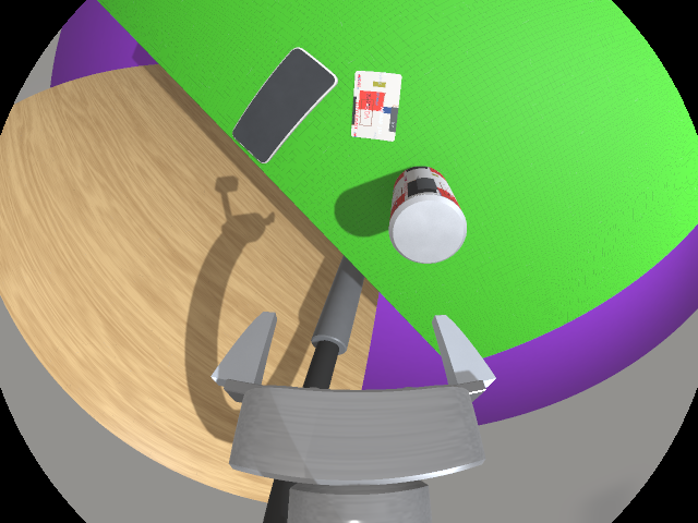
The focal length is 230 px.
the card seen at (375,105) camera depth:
227 millimeters
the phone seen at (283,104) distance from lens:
236 millimeters
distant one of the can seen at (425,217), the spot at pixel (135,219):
The spot at pixel (135,219)
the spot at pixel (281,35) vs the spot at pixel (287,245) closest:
The spot at pixel (281,35)
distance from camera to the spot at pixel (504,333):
416 millimeters
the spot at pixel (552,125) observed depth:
175 millimeters
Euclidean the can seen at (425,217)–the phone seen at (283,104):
225 millimeters
